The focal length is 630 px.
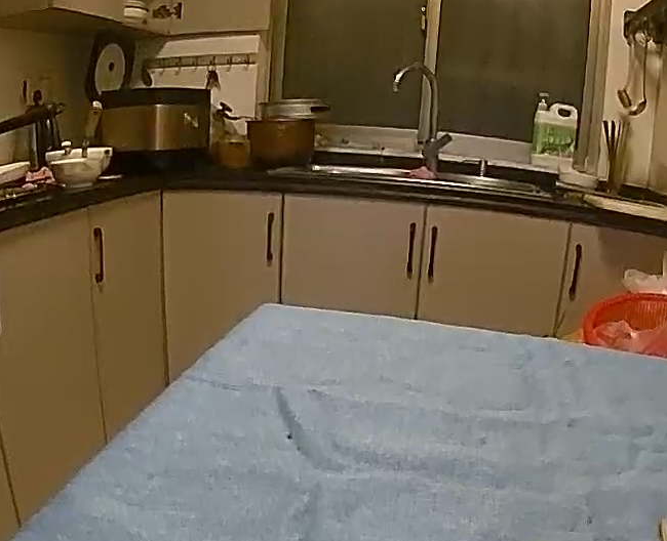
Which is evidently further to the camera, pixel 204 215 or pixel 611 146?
pixel 611 146

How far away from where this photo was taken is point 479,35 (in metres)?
2.055

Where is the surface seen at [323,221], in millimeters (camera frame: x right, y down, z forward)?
(-25, -126, 1628)

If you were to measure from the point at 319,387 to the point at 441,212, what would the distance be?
1134mm

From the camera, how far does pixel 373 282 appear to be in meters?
1.635

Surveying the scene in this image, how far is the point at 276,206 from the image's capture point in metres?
1.644

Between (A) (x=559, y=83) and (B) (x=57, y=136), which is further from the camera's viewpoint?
(A) (x=559, y=83)

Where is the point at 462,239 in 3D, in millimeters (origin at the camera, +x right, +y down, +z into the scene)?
(318, -83, 1559)

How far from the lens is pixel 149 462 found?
0.359 m

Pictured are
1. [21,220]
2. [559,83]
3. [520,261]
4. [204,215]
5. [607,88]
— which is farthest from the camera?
[559,83]

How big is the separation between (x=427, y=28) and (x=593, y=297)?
3.689ft

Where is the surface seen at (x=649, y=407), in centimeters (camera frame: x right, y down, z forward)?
(27.4, 10.9, 48.9)

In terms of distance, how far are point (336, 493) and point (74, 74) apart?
2050mm

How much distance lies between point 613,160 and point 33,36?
1879 millimetres

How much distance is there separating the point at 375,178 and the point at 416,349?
3.566 feet

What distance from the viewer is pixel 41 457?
1.214m

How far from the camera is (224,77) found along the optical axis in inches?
84.52

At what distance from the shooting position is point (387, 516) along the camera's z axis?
1.055 ft

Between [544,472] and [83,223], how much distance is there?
1.208 metres

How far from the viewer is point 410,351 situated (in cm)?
58.2

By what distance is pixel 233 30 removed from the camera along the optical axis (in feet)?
6.903

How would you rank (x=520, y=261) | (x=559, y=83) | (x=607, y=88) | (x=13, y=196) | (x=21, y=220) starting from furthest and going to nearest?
(x=559, y=83), (x=607, y=88), (x=520, y=261), (x=13, y=196), (x=21, y=220)
